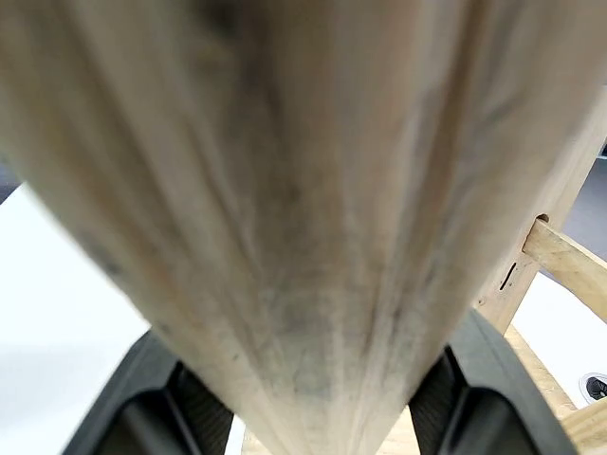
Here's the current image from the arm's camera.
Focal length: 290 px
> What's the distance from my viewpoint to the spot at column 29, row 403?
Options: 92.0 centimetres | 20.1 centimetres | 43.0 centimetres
20.1 centimetres
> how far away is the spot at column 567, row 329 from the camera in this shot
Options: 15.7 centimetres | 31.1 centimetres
31.1 centimetres
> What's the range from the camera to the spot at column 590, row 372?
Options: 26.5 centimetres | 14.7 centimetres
26.5 centimetres
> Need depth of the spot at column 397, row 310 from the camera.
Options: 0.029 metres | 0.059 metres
0.059 metres
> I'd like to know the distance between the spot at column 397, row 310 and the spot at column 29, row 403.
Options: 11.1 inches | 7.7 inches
11.1 inches
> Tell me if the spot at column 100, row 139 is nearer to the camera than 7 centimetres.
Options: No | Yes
Yes
